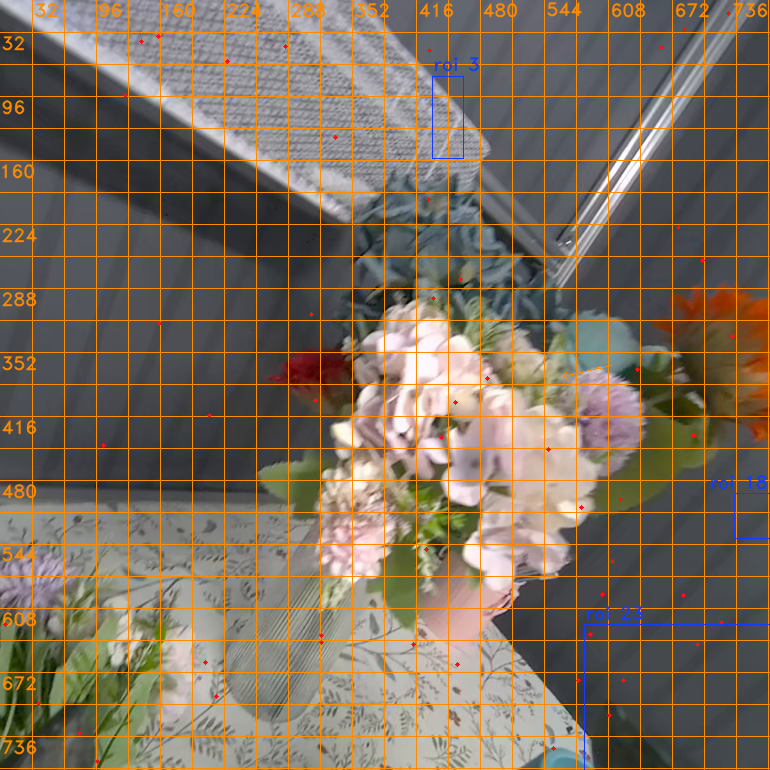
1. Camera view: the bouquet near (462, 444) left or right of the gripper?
It's right for the bouquet near (462, 444).
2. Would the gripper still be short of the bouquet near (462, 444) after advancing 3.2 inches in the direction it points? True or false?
true
